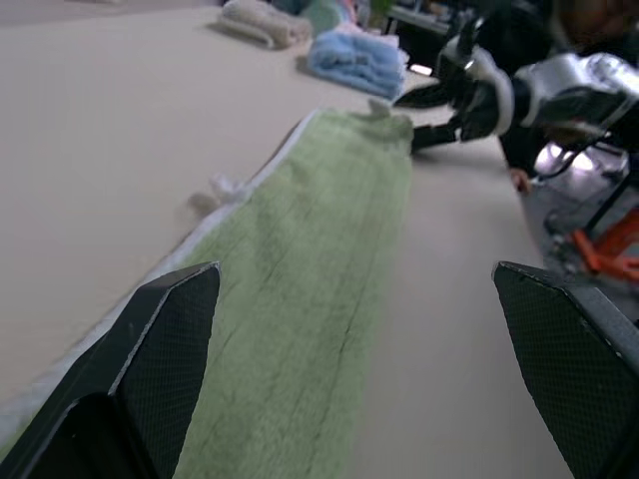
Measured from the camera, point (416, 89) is 42.8 cm away.
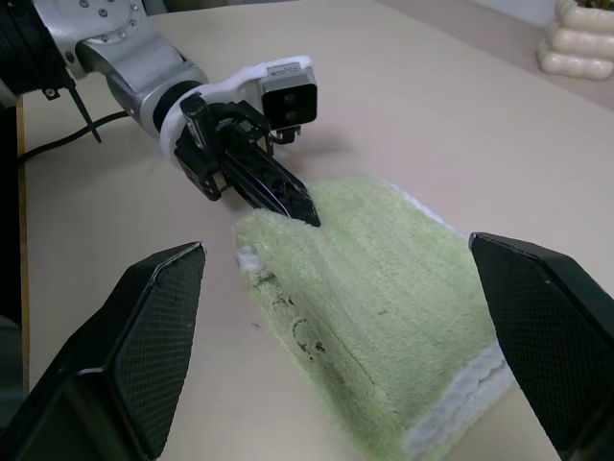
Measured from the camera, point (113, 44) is 25.1 cm away.
